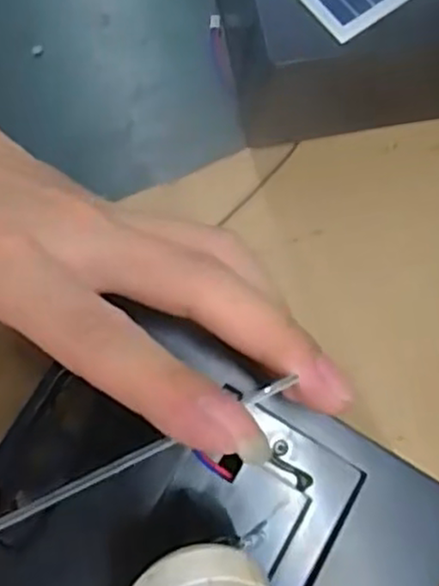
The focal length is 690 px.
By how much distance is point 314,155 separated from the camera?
319 millimetres

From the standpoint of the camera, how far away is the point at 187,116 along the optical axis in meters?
0.33

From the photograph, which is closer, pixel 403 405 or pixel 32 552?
pixel 32 552

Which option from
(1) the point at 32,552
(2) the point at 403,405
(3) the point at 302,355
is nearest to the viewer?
(3) the point at 302,355

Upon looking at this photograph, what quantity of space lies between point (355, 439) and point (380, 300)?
0.325 ft

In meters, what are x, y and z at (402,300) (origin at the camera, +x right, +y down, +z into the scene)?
(0.082, 0.002, 0.317)

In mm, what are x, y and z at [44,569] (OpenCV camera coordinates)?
(-53, 82, 225)

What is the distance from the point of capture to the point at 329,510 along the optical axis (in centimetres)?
23.4

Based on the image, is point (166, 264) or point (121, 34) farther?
point (121, 34)

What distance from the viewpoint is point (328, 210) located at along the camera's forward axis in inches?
12.50

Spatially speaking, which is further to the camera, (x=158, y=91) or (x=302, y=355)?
(x=158, y=91)

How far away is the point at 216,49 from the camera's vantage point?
13.07 inches

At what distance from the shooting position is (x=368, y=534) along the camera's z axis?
23.2 cm

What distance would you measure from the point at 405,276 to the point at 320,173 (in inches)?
2.37

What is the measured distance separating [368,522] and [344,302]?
0.11 metres

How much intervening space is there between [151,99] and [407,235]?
13.8 centimetres

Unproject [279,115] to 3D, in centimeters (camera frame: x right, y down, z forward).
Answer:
(2.9, -8.4, 32.0)

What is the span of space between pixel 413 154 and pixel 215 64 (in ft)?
0.35

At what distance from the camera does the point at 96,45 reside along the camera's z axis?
332 millimetres

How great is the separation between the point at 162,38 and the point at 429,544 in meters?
0.25

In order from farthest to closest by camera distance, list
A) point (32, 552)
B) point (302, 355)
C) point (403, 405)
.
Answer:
1. point (403, 405)
2. point (32, 552)
3. point (302, 355)

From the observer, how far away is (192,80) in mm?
330

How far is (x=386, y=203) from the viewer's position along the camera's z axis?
12.66 inches
